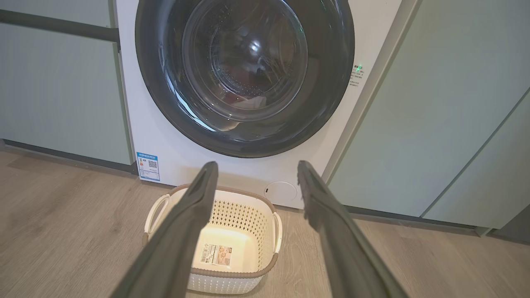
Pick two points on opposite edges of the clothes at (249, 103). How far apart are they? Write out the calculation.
Actual size ≈ 8.4 cm
Edges: (236, 107), (265, 100)
Size in pixels = √((265 - 236)² + (107 - 100)²) = 30 px
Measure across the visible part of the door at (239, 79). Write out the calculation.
Actual size ≈ 48.5 cm
Edges: (143, 79), (349, 79)
Size in pixels = 349 - 143 = 206 px
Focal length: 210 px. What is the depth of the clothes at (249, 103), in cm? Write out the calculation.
Distance = focal length × actual size / size in pixels = 210 × 8.4 / 30 = 58.8 cm
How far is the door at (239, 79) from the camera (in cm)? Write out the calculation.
Distance = focal length × actual size / size in pixels = 210 × 48.5 / 206 = 49.4 cm
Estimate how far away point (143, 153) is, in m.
0.655
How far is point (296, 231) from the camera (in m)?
0.700
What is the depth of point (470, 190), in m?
0.694
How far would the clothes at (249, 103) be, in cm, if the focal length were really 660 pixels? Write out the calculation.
Distance = focal length × actual size / size in pixels = 660 × 8.4 / 30 = 184.8 cm
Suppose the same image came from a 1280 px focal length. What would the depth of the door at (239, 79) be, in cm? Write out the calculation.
Distance = focal length × actual size / size in pixels = 1280 × 48.5 / 206 = 301.4 cm
